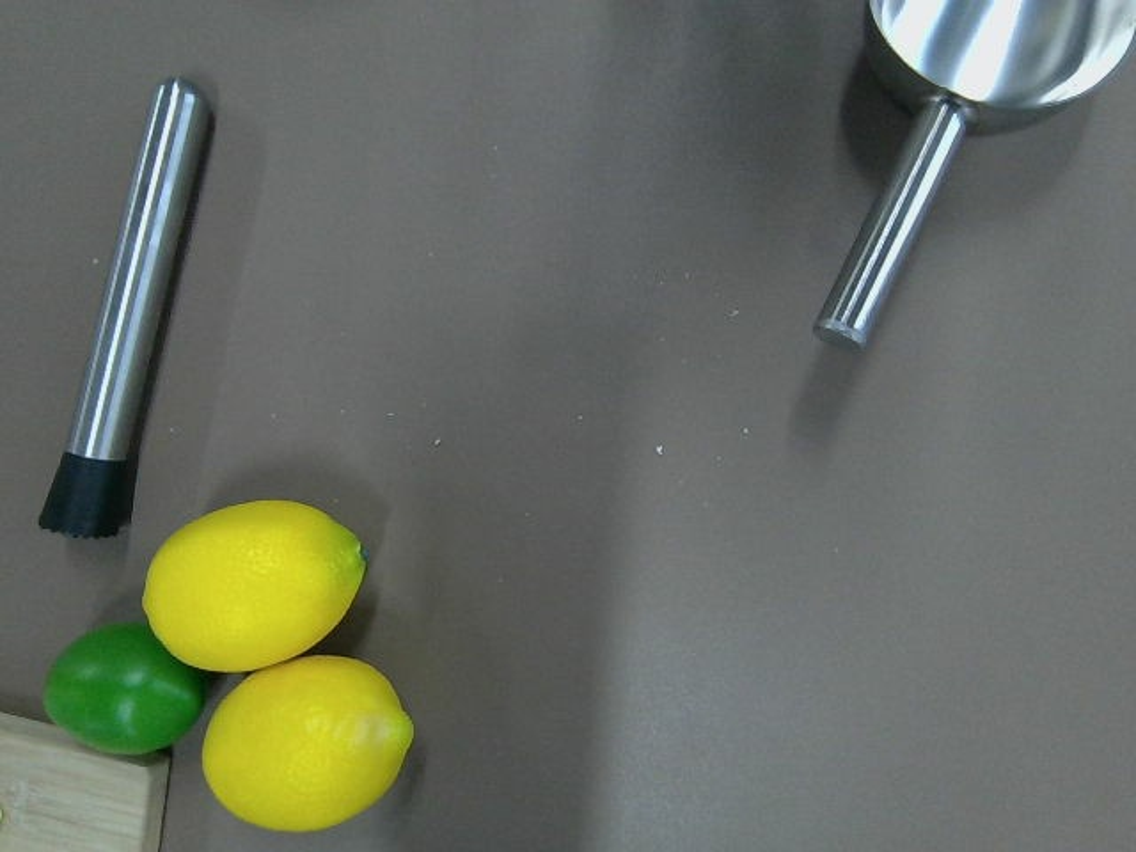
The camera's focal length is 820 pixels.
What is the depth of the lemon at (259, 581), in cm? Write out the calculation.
Actual size ~ 8.4 cm
Edges: (149, 619), (361, 548)
Size in the image = sqrt((361 - 149)**2 + (619 - 548)**2) = 224 px
Depth = focal length * actual size / size in the image = 820 * 8.4 / 224 = 30.8 cm
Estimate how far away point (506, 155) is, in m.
0.358
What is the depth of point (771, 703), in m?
0.341
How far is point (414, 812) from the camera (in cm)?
36.1
